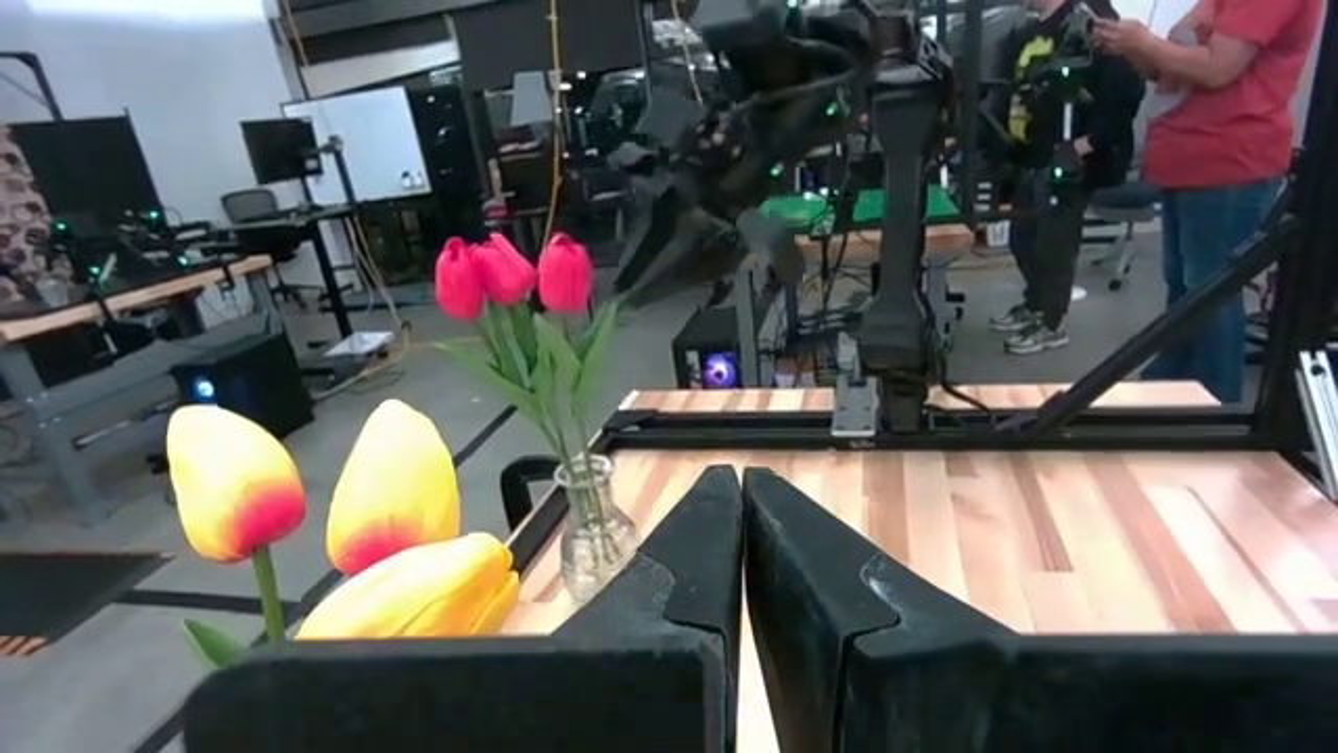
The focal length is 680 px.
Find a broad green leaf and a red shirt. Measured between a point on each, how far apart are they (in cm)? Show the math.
Broad green leaf: at (555, 346), depth ≈ 45.5 cm
Red shirt: at (1219, 143), depth ≈ 202.1 cm
Difference in the image plane ≈ 186.0 cm
Depth difference = 202.1 - 45.5 = 156.6 cm
Distance = √(difference in the image plane² + depth difference²) = √(186.0² + 156.6²) = 243.1 cm
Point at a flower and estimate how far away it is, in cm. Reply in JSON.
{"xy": [398, 492], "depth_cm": 16.4}
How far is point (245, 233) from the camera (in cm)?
355.4
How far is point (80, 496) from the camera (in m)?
2.737
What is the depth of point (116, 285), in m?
2.893
